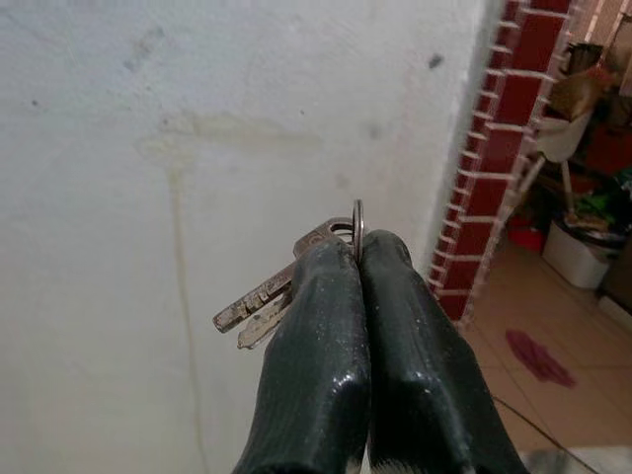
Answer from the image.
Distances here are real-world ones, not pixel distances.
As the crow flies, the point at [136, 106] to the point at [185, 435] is 44.2 centimetres.
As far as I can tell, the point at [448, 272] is 44.5 centimetres from the camera.
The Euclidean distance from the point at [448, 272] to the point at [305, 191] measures 18.3 centimetres.
